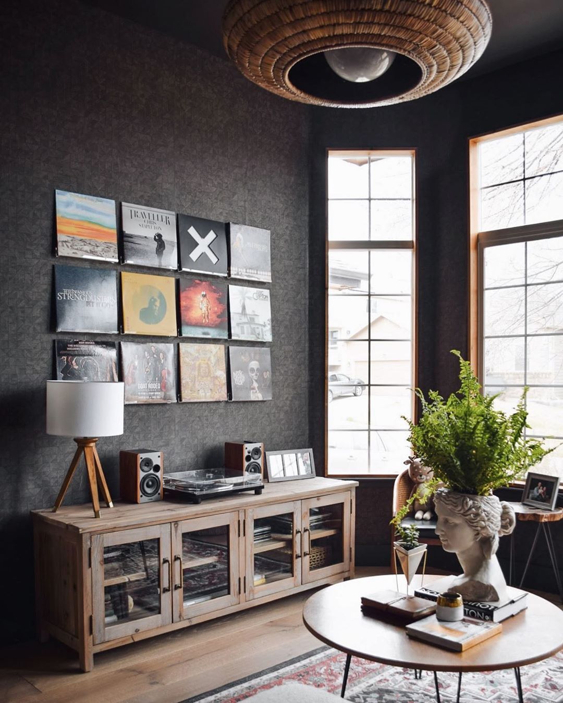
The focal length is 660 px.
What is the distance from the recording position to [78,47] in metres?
3.69

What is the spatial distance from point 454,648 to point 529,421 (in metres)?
2.64

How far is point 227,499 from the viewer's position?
3.73 meters

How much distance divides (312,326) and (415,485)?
1.35 m

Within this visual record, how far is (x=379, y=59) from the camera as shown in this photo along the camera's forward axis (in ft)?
6.38

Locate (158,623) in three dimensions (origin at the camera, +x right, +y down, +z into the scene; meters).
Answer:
(-0.61, 1.36, 3.33)

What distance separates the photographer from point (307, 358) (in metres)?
4.89

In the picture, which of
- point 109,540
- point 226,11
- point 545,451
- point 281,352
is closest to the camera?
point 226,11

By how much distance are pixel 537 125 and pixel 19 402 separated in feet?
12.0

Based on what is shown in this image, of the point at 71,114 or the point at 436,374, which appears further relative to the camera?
the point at 436,374

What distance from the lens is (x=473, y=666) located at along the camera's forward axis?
6.43ft

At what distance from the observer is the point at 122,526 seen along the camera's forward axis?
3188 millimetres

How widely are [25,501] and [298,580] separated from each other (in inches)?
65.1

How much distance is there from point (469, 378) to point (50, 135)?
2.53 meters

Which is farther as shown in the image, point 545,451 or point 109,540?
point 109,540

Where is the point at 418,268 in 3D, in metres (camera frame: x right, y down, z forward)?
(1.00, -0.60, 4.82)

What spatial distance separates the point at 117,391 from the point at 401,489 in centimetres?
205

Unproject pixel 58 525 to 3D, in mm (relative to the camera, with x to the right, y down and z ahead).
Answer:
(-1067, 833, 3174)

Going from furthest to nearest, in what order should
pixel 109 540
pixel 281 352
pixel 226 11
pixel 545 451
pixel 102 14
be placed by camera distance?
pixel 281 352
pixel 102 14
pixel 109 540
pixel 545 451
pixel 226 11

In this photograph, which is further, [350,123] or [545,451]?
[350,123]

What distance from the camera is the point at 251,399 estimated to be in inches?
176

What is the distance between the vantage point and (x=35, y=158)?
3.51 metres

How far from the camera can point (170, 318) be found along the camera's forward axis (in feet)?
13.3
